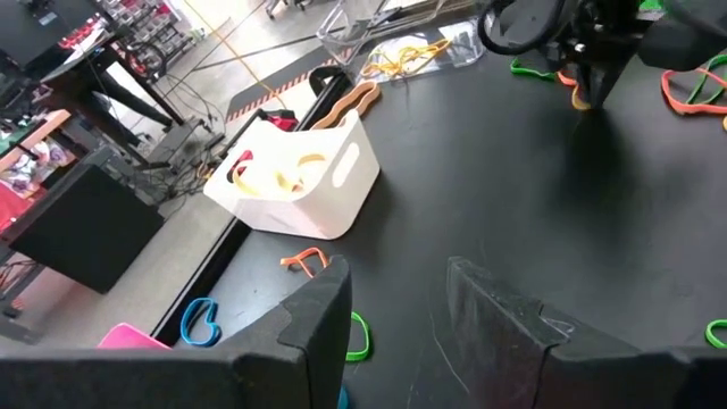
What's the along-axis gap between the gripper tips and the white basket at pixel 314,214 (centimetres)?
26.1 centimetres
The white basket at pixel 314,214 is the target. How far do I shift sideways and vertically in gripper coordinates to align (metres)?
0.066 metres to the left and 0.082 metres down
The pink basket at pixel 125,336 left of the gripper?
yep
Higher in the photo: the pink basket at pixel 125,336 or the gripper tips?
the gripper tips
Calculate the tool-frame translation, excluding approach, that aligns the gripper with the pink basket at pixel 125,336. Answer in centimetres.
26.2 centimetres to the left and 20.0 centimetres down
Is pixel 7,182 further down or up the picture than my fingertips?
up
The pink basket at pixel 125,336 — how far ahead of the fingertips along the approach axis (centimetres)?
21.3 centimetres
